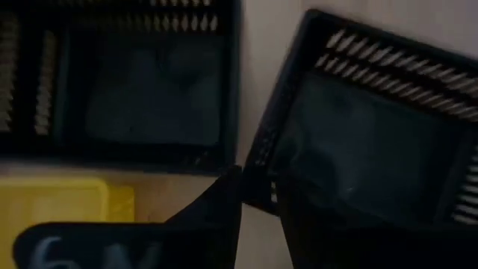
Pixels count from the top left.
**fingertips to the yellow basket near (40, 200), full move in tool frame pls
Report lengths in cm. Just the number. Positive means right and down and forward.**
-16.9, 5.7, 6.4

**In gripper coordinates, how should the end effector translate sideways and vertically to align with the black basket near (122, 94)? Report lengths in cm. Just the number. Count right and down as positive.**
-10.7, -2.1

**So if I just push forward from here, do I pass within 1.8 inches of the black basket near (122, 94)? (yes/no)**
no

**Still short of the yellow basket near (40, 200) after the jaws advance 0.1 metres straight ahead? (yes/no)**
no

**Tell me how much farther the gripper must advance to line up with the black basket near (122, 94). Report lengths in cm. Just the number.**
9.8

